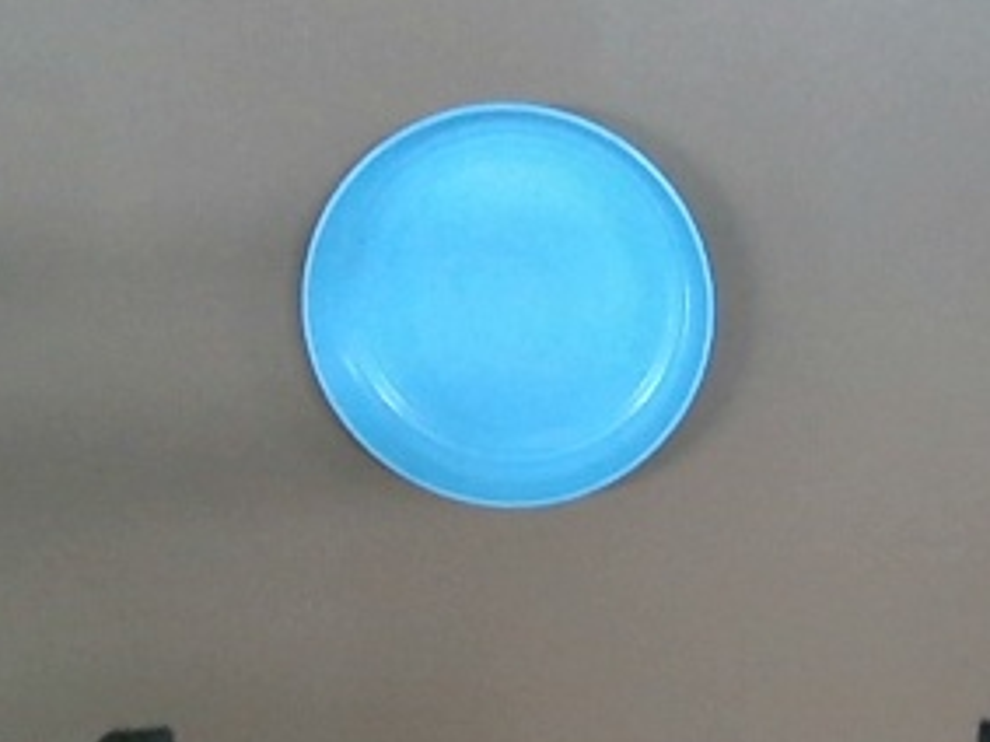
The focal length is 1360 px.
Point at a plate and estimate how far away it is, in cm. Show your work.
Location: (508, 285)
Opposite edges: (306, 304), (711, 304)
Size in the image = 711 - 306 = 405 px
True size: about 19.7 cm
Distance from the camera = focal length * true size / size in the image = 1360 * 19.7 / 405 = 66.2 cm
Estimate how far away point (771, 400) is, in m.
0.684
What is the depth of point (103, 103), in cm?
66.3
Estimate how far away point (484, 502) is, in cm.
67.4
